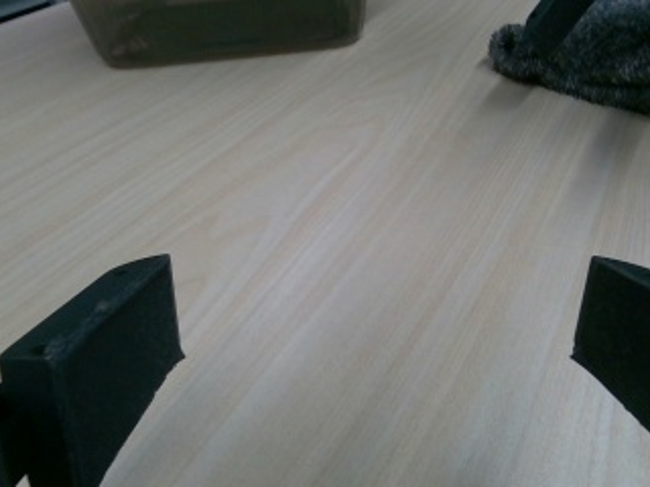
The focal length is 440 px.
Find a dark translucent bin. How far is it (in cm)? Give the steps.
Pixel: (147, 33)
Endpoints: (88, 33), (358, 33)
Span in the image = 358 - 88 = 270 px
Physical span ~ 18.9 cm
Distance = focal length * physical span / span in the image = 440 * 18.9 / 270 = 30.8 cm
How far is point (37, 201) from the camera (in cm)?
22.2
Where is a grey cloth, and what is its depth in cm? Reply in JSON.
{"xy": [602, 67], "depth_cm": 26.2}
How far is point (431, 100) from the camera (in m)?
0.28
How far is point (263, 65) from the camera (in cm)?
31.4
